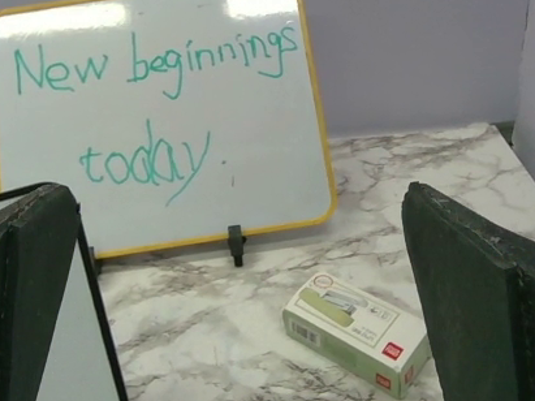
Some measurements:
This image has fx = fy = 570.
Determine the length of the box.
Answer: Approx. 0.115 meters.
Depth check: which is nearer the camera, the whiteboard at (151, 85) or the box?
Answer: The box.
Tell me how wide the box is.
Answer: Approx. 0.061 meters.
